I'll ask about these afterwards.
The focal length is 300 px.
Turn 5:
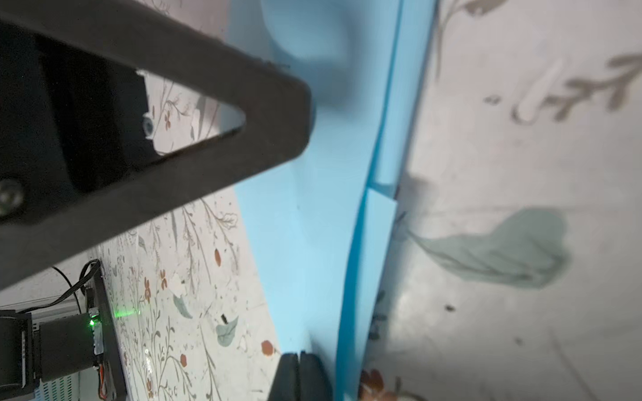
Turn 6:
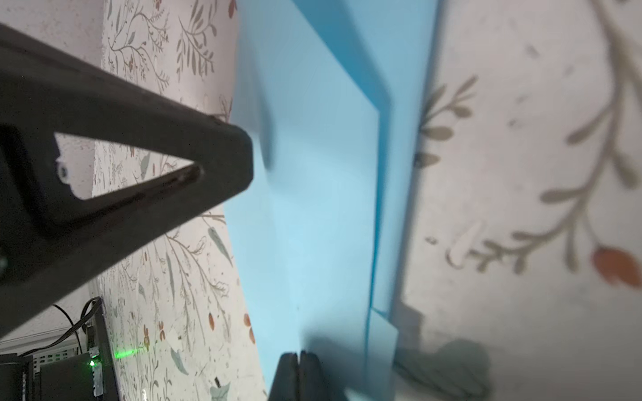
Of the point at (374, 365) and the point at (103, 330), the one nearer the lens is the point at (374, 365).
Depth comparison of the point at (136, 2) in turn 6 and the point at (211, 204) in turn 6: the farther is the point at (136, 2) in turn 6.
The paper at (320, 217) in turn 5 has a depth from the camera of 9 centimeters.
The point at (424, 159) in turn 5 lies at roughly 7 centimeters from the camera.
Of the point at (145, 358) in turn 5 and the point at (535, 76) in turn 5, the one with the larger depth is the point at (145, 358) in turn 5.
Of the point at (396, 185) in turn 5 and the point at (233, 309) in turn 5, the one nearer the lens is the point at (396, 185) in turn 5.
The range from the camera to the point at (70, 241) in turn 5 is 6 centimeters.
